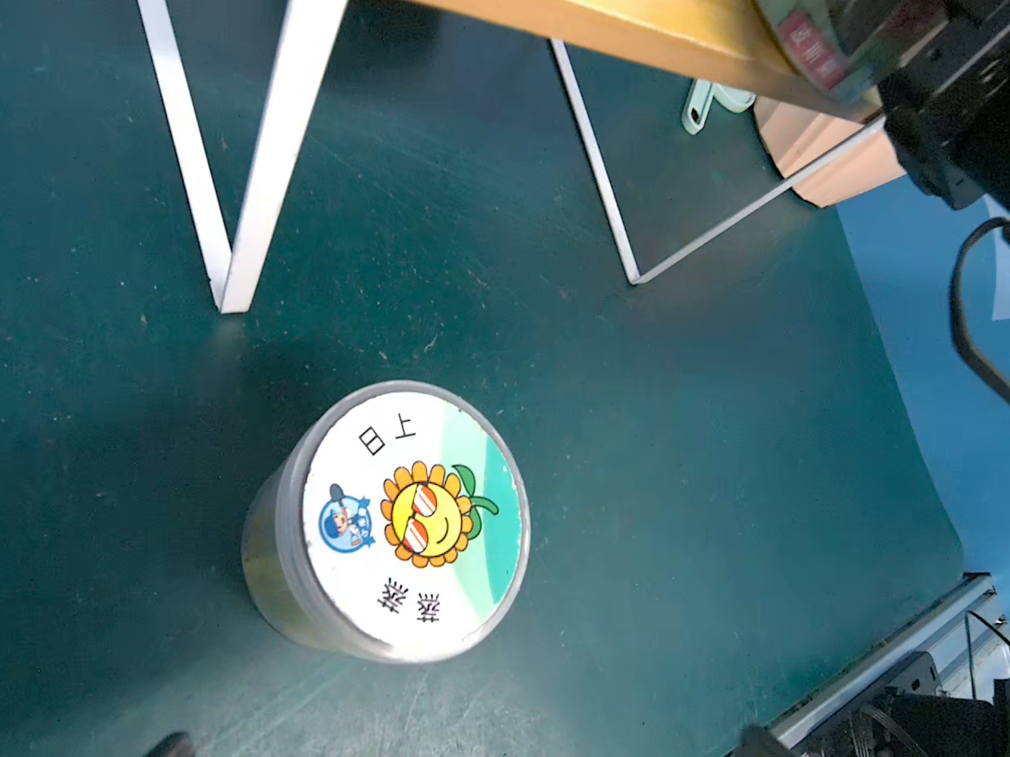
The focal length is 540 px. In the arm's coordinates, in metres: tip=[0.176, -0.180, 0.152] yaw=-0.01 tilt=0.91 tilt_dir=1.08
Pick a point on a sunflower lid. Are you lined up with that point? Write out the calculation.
Sunflower lid: at (415, 517)
Where the gripper would land, going straight down: (287, 661)
Gap right in the picture ≈ 0.015 m
Gap up in the picture ≈ 0.043 m
Picture right, in the arm's axes = (cos(yaw), sin(yaw)) = (cos(-0.01), sin(-0.01)) = (1.000, -0.010)
Picture up, in the arm's axes = (-sin(yaw), cos(yaw)) = (0.010, 1.000)
Move = gap right × picture right + gap up × picture up = 0.015 × (1.000, -0.010) + 0.043 × (0.010, 1.000) = (0.015, 0.043) m
Target = tip + move = (0.176, -0.180) + (0.015, 0.043) = (0.191, -0.137) m
Distance to move = √(0.015² + 0.043²) = 0.046 m
Lined up (within 0.02 m)? 0.046 ≥ 0.02, so no
